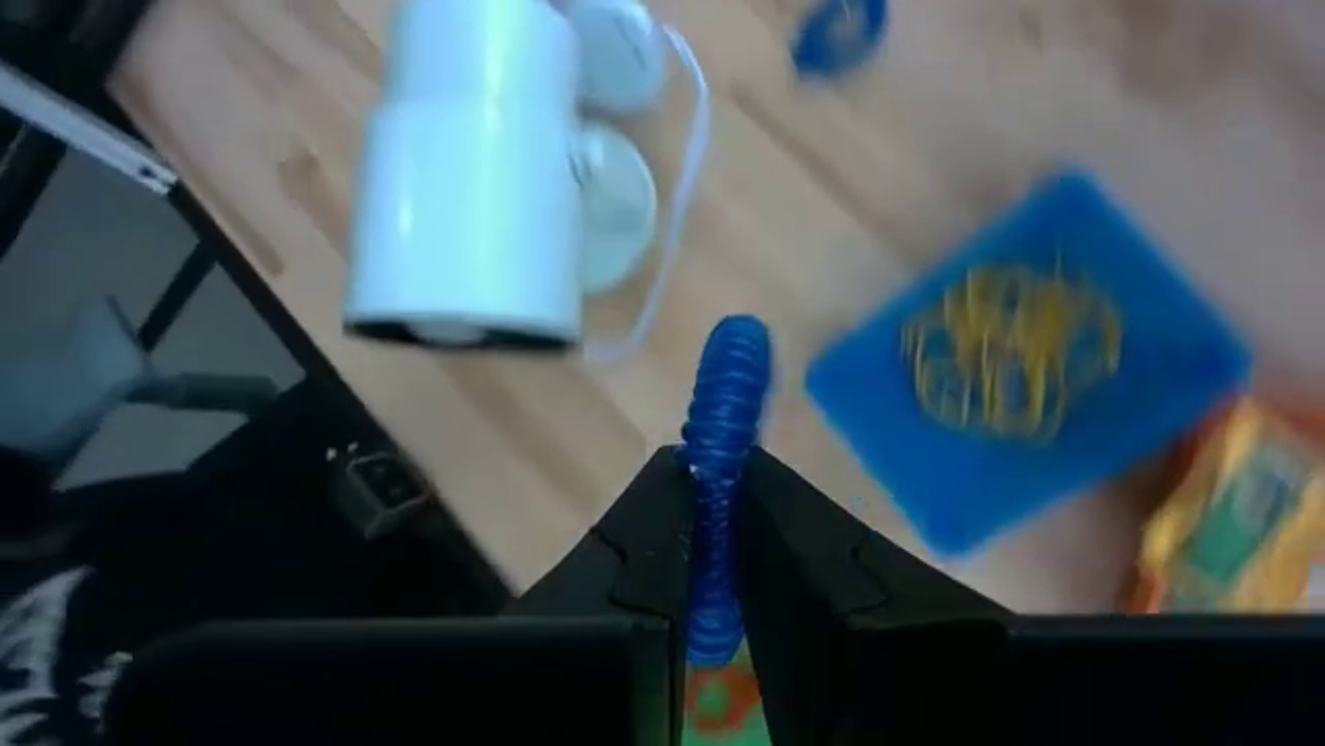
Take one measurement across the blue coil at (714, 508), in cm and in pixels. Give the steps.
Real size: about 5.1 cm
Opposite edges: (697, 663), (736, 317)
Size in the image = sqrt((736 - 697)^2 + (663 - 317)^2) = 348 px
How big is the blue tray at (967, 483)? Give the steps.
Real size: about 15.3 cm
Opposite edges: (885, 483), (1169, 265)
Size in the image = sqrt((1169 - 885)^2 + (483 - 265)^2) = 358 px
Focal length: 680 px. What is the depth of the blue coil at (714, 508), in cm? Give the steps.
Depth = focal length * real size / size in the image = 680 * 5.1 / 348 = 10.0 cm
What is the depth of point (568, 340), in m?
0.31
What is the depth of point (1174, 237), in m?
0.33
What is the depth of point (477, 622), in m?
0.04
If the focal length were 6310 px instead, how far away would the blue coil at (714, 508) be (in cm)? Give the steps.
Depth = focal length * real size / size in the image = 6310 * 5.1 / 348 = 92.5 cm
